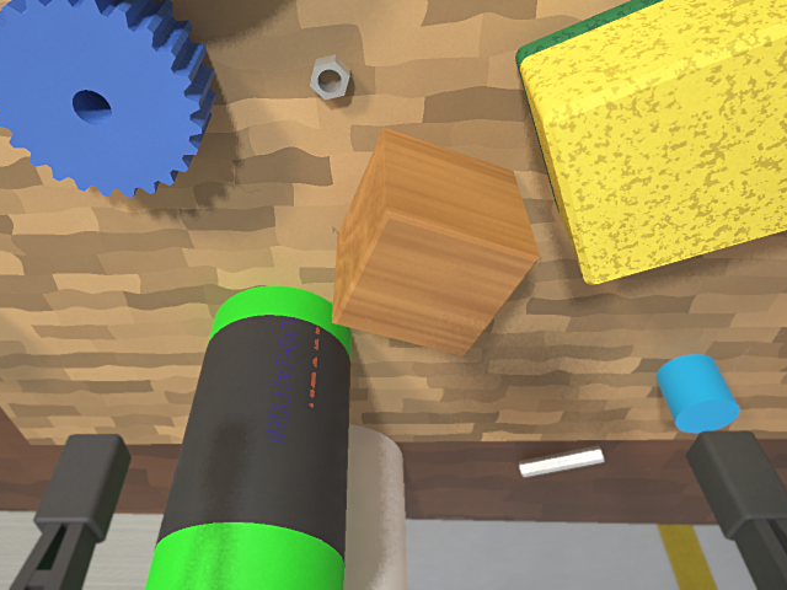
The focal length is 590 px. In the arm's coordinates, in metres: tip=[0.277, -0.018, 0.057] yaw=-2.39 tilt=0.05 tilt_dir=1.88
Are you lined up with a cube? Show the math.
Cube: at (431, 245)
Going straight down, the gripper lands at: (399, 250)
Gap right in the image: about 0.008 m
Gap up in the image: about 0.002 m
Image right, in the arm's axes = (cos(yaw), sin(yaw)) = (cos(-2.39), sin(-2.39)) = (-0.731, -0.683)
Image up, in the arm's axes = (-sin(yaw), cos(yaw)) = (0.683, -0.731)
Move = gap right * image right + gap up * image up = 0.008 * (-0.731, -0.683) + 0.002 * (0.683, -0.731) = (-0.004, -0.007) m
Goal = tip + move = (0.277, -0.018) + (-0.004, -0.007) = (0.273, -0.025) m
Length of the move = sqrt((-0.004)^2 + (-0.007)^2) = 0.008 m
Lined up (within 0.02 m)? 0.008 < 0.02, so yes
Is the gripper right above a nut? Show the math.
Nut: at (327, 89)
Going straight down, the gripper lands at: (399, 250)
Gap right in the image: about -0.019 m
Gap up in the image: about 0.024 m
Image right, in the arm's axes = (cos(yaw), sin(yaw)) = (cos(-2.39), sin(-2.39)) = (-0.731, -0.683)
Image up, in the arm's axes = (-sin(yaw), cos(yaw)) = (0.683, -0.731)
Move = gap right * image right + gap up * image up = -0.019 * (-0.731, -0.683) + 0.024 * (0.683, -0.731) = (0.030, -0.005) m
Goal = tip + move = (0.277, -0.018) + (0.030, -0.005) = (0.307, -0.023) m
Length of the move = sqrt(0.030^2 + (-0.005)^2) = 0.030 m
Lined up (within 0.02 m)? 0.030 >= 0.02, so no
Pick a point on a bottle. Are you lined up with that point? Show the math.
Bottle: at (262, 452)
Going straight down, the gripper lands at: (399, 250)
Gap right in the image: about -0.037 m
Gap up in the image: about -0.054 m
Image right, in the arm's axes = (cos(yaw), sin(yaw)) = (cos(-2.39), sin(-2.39)) = (-0.731, -0.683)
Image up, in the arm's axes = (-sin(yaw), cos(yaw)) = (0.683, -0.731)
Move = gap right * image right + gap up * image up = -0.037 * (-0.731, -0.683) + (-0.054) * (0.683, -0.731) = (-0.010, 0.065) m
Goal = tip + move = (0.277, -0.018) + (-0.010, 0.065) = (0.267, 0.047) m
Length of the move = sqrt((-0.010)^2 + 0.065^2) = 0.066 m
Lined up (within 0.02 m)? 0.066 >= 0.02, so no
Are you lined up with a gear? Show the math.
Gear: at (112, 64)
Going straight down, the gripper lands at: (399, 250)
Gap right in the image: about -0.069 m
Gap up in the image: about 0.037 m
Image right, in the arm's axes = (cos(yaw), sin(yaw)) = (cos(-2.39), sin(-2.39)) = (-0.731, -0.683)
Image up, in the arm's axes = (-sin(yaw), cos(yaw)) = (0.683, -0.731)
Move = gap right * image right + gap up * image up = -0.069 * (-0.731, -0.683) + 0.037 * (0.683, -0.731) = (0.076, 0.020) m
Goal = tip + move = (0.277, -0.018) + (0.076, 0.020) = (0.353, 0.002) m
Length of the move = sqrt(0.076^2 + 0.020^2) = 0.079 m
Lined up (within 0.02 m)? 0.079 >= 0.02, so no
